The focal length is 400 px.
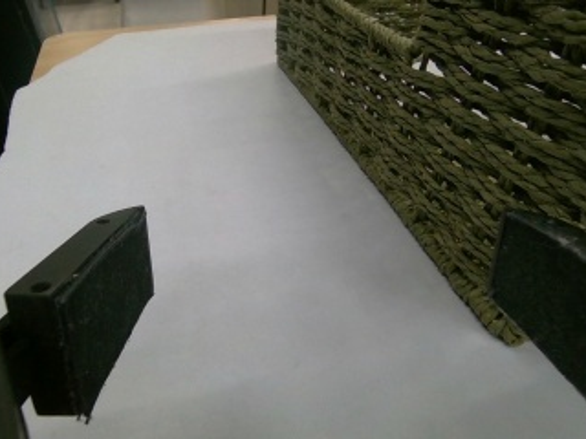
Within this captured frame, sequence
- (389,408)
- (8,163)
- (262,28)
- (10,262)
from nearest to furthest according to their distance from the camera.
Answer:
(389,408) < (10,262) < (8,163) < (262,28)

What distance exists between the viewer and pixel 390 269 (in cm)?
17.5

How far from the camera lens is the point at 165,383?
0.442 ft

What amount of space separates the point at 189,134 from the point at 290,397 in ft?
0.591

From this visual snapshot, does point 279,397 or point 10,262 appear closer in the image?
point 279,397

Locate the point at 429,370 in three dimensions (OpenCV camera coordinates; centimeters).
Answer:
(4.8, 5.3, 14.1)

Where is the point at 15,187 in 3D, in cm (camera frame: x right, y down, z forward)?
(-15.2, -1.8, 21.2)

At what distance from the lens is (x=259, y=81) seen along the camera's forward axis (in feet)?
1.029

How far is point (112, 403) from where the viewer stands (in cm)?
12.9

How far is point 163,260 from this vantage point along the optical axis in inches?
6.90

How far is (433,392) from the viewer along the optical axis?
5.32 inches

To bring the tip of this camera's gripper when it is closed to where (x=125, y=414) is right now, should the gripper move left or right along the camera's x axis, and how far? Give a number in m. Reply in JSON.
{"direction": "left", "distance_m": 0.061}

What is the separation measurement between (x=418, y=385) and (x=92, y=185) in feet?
0.613

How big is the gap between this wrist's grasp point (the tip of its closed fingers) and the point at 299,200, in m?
0.098

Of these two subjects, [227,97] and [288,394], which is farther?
[227,97]

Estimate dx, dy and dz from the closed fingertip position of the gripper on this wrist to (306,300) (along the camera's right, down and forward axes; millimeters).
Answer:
(-1, 31, 50)

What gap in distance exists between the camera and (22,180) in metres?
0.217

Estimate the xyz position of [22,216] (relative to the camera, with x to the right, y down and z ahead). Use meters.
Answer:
(-0.136, -0.001, 0.195)

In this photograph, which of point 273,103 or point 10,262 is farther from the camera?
point 273,103

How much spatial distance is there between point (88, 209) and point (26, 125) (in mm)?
115

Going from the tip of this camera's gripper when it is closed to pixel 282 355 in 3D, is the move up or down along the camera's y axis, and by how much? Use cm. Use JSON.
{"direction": "down", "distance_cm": 4.7}

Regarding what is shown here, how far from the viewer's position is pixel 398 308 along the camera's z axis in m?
0.160

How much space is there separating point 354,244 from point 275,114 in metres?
0.129

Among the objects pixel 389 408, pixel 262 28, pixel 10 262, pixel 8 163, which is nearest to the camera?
pixel 389 408

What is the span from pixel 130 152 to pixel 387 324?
0.584ft

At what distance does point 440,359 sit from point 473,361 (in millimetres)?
12

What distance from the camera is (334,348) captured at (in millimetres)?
146
